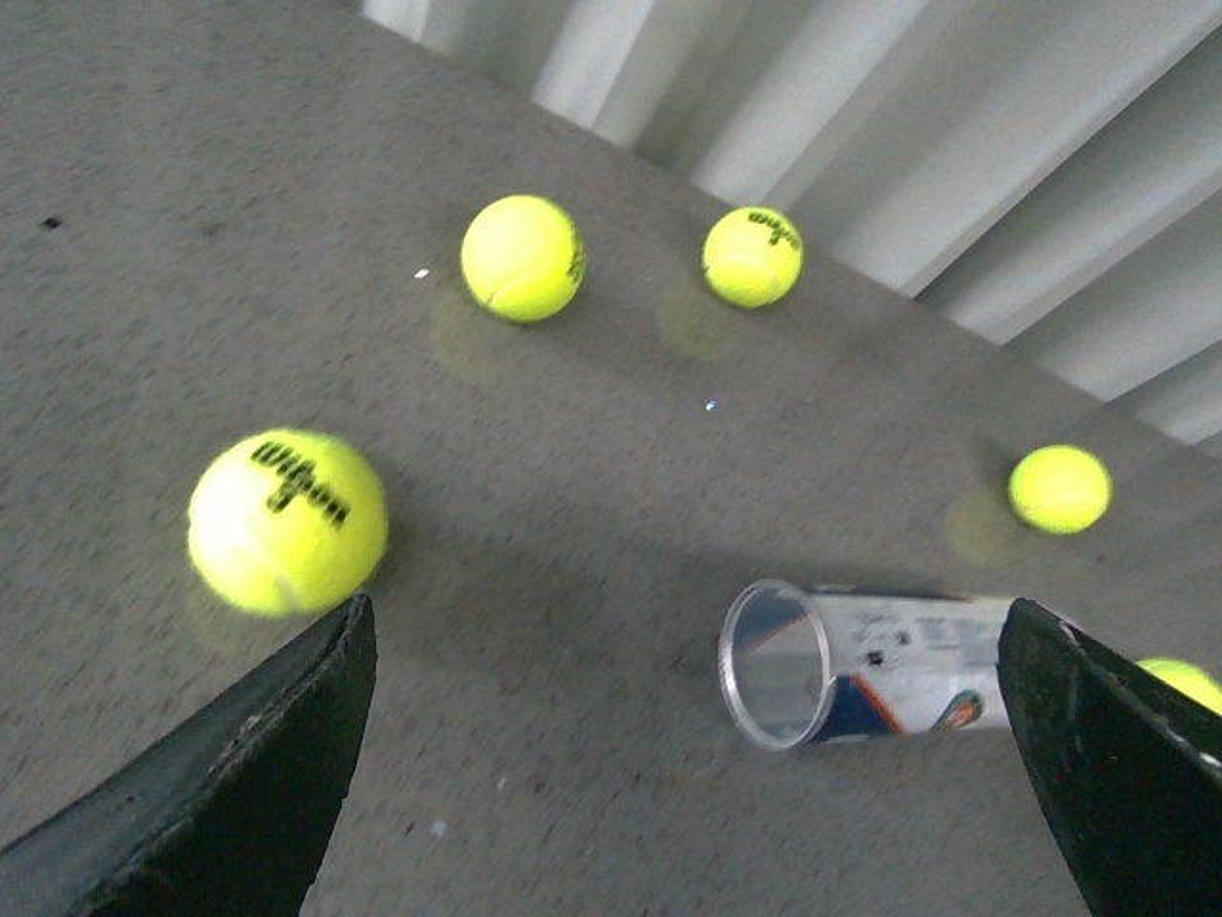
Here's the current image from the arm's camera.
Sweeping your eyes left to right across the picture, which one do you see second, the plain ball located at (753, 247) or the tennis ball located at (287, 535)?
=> the plain ball
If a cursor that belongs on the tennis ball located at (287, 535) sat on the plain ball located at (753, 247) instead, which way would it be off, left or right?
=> right
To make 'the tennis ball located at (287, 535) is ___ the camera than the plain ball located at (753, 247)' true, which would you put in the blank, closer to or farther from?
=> closer to
